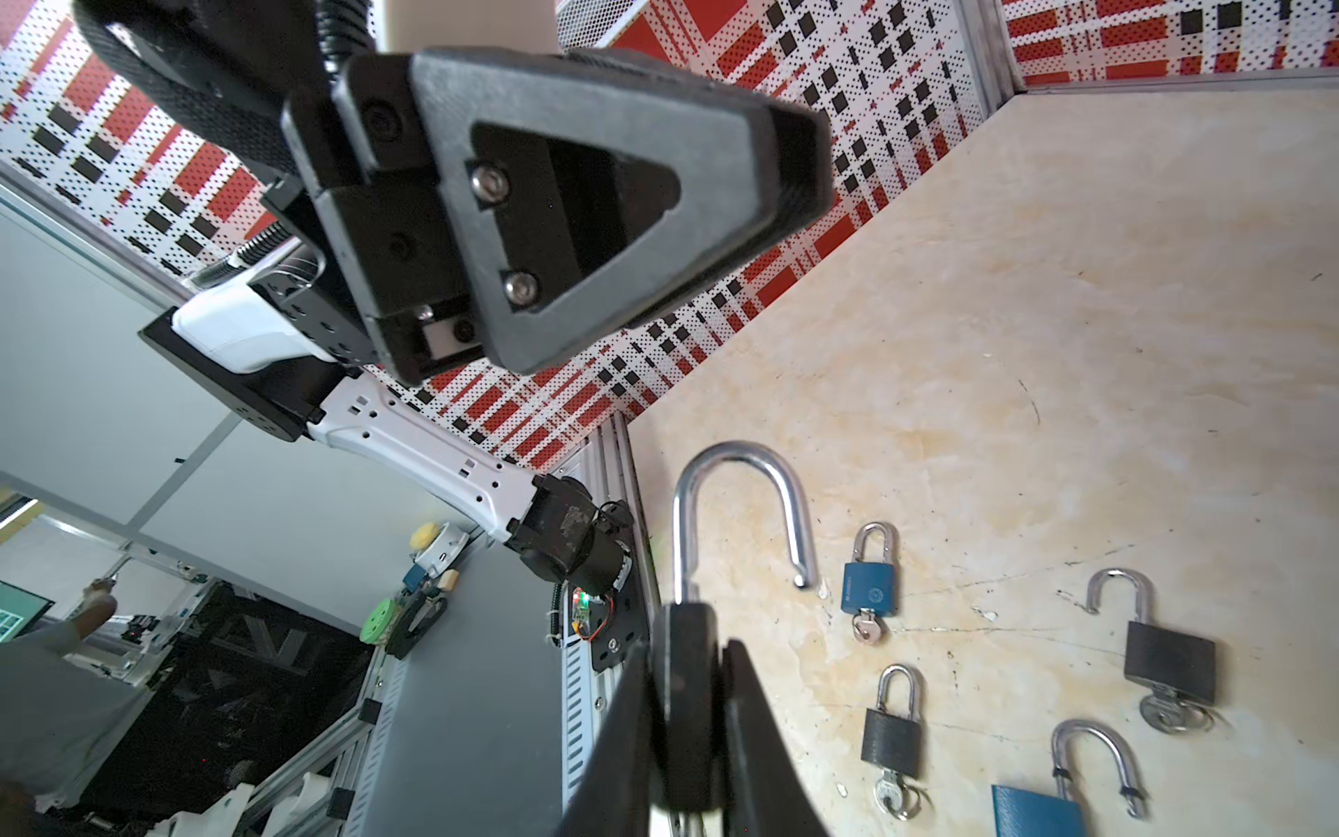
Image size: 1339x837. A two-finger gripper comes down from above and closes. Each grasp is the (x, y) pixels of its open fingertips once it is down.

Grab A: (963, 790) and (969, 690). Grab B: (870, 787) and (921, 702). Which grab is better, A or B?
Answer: B

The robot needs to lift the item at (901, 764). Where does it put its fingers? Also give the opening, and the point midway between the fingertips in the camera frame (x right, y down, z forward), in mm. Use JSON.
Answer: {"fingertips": [[853, 730], [940, 759]], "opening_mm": 53, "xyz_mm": [136, 198, 296]}

